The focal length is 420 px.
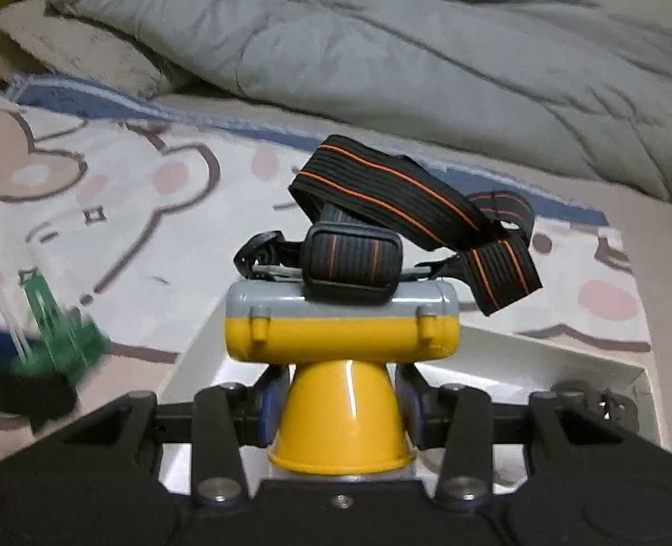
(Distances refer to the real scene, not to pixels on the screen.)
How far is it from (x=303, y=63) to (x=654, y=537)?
64.0cm

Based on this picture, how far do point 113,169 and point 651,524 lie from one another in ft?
1.730

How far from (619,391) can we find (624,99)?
47.9 cm

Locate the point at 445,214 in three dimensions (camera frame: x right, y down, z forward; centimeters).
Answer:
(3.5, -1.9, 13.2)

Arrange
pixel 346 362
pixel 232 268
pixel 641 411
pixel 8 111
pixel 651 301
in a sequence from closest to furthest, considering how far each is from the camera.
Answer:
1. pixel 346 362
2. pixel 641 411
3. pixel 232 268
4. pixel 651 301
5. pixel 8 111

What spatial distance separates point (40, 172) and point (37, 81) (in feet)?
0.856

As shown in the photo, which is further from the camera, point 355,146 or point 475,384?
point 475,384

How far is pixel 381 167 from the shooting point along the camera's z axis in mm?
134

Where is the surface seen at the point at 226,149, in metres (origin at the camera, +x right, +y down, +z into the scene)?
(-0.122, -0.137, 0.441)

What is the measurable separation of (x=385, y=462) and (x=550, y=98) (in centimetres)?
60.0

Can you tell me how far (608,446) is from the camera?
0.197 ft

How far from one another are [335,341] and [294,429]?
0.028 metres

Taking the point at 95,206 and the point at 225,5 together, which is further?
the point at 225,5

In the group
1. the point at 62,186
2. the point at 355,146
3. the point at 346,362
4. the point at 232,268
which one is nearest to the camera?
the point at 346,362

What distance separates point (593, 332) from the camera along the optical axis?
1.084 ft

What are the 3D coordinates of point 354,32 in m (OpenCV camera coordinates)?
(0.028, -0.373, 0.576)

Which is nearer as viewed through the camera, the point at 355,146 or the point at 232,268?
the point at 355,146

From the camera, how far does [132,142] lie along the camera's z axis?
0.462m

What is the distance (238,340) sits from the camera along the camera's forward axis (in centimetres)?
11.7

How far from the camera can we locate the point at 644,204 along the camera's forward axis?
0.531 metres

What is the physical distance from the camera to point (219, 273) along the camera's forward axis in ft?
1.147

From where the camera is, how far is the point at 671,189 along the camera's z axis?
0.530 metres

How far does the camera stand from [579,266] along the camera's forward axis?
382 millimetres
